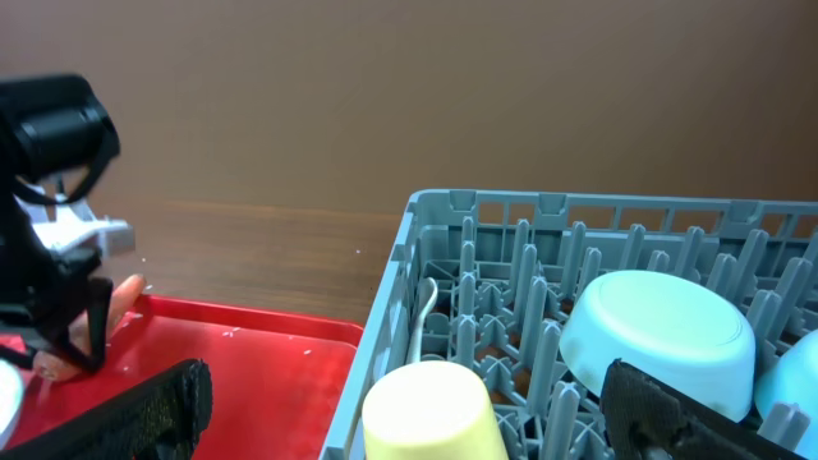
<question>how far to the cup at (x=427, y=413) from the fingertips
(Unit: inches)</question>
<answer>about 3.4 in</answer>
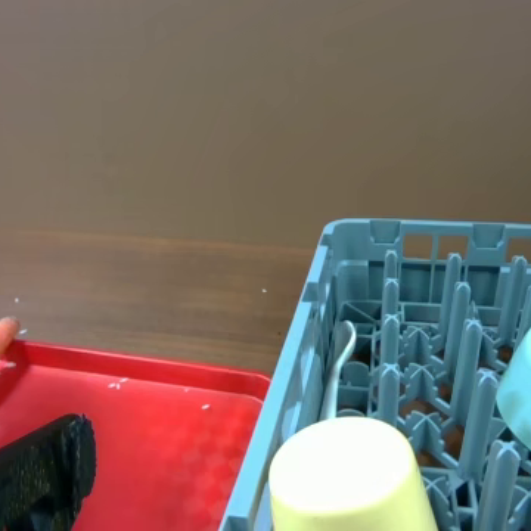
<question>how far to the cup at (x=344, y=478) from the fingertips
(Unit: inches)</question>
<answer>about 3.5 in</answer>
